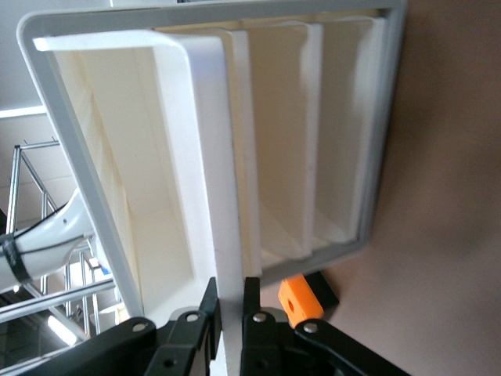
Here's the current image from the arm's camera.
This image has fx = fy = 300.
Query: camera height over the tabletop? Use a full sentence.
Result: The camera is 249 millimeters above the tabletop.
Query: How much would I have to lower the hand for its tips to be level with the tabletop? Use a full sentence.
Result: The fingertips are 216 millimeters off the tabletop.
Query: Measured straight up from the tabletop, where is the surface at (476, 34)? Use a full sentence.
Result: Measured up from the tabletop, the surface at (476, 34) is at 0 millimeters.
